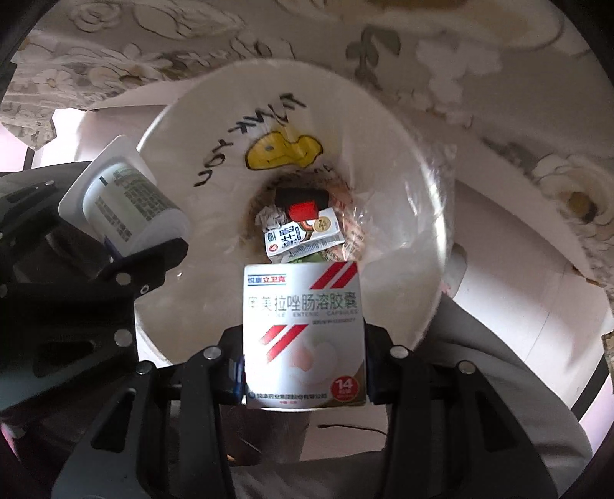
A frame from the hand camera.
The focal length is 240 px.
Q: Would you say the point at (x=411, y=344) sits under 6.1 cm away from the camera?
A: nope
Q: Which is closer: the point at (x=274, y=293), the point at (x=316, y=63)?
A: the point at (x=274, y=293)
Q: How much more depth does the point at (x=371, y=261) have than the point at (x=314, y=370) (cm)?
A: 22.3 cm
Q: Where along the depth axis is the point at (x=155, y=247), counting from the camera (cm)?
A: 9.9 cm
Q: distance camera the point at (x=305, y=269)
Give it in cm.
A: 8.5 cm
